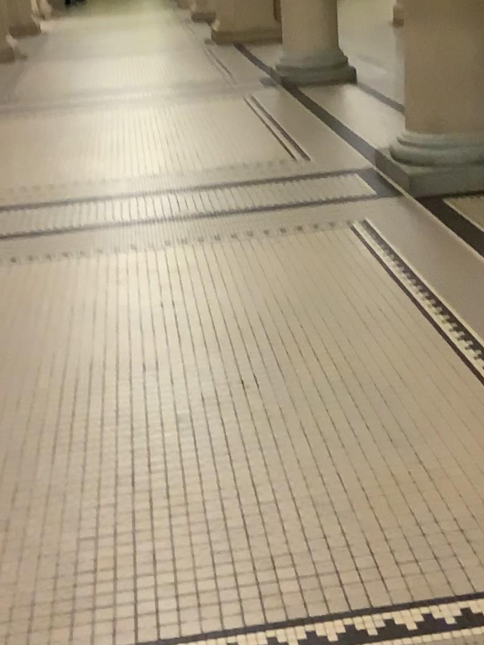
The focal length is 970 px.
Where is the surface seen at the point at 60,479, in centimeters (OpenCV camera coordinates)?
(-48, 42, 261)

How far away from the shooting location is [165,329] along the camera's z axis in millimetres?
3518

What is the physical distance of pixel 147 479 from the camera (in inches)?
101

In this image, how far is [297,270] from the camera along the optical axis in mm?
4005

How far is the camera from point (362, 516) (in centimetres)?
234

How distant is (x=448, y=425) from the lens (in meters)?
2.71

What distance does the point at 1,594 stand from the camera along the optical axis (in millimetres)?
2169

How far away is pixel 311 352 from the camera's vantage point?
3237 mm

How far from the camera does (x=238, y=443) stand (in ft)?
8.90

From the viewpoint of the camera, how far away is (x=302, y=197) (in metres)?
4.93
